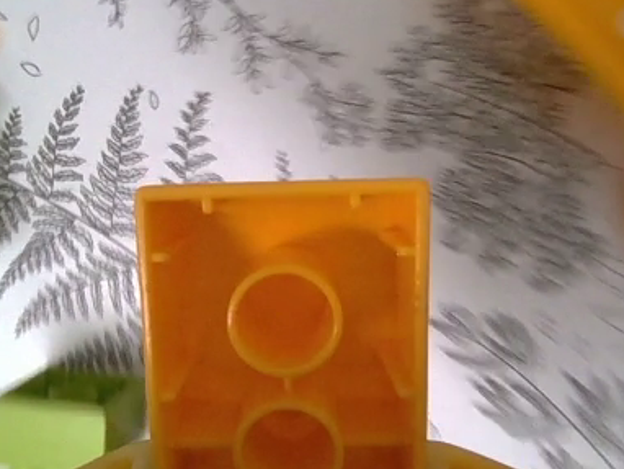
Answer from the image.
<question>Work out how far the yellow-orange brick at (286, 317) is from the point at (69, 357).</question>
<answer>The Euclidean distance from the yellow-orange brick at (286, 317) to the point at (69, 357) measures 14.4 centimetres.</answer>
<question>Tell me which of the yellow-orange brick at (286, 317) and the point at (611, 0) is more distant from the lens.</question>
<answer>In this photo, of the yellow-orange brick at (286, 317) and the point at (611, 0), the more distant one is the point at (611, 0).</answer>
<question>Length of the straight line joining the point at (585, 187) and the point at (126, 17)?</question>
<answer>The distance from the point at (585, 187) to the point at (126, 17) is 13.9 centimetres.</answer>
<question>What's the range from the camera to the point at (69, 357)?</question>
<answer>In camera coordinates, the point at (69, 357) has a depth of 19.0 centimetres.</answer>
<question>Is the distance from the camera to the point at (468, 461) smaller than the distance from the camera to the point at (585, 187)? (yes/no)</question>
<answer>yes</answer>
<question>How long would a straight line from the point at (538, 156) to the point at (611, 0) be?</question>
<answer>Measured in 3D, the distance from the point at (538, 156) to the point at (611, 0) is 4.9 centimetres.</answer>
